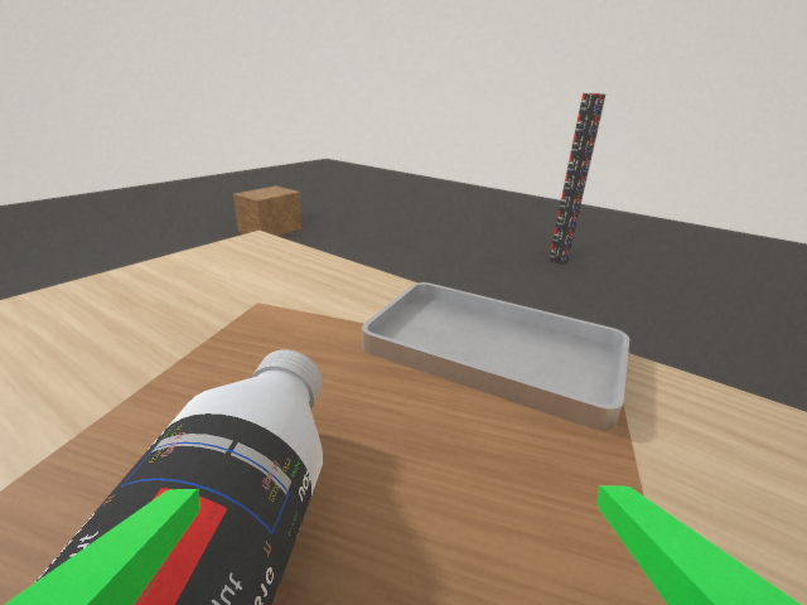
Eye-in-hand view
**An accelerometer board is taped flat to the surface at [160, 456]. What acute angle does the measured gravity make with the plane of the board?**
69°

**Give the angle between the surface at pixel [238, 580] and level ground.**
57°

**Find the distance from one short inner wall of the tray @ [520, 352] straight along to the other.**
14.7 centimeters

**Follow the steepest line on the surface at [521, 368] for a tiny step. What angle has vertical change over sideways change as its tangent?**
0°

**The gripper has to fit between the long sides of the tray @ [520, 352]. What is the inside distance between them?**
8.4 centimeters

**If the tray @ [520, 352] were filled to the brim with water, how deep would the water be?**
1.1 centimeters

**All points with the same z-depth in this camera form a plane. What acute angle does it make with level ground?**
63°

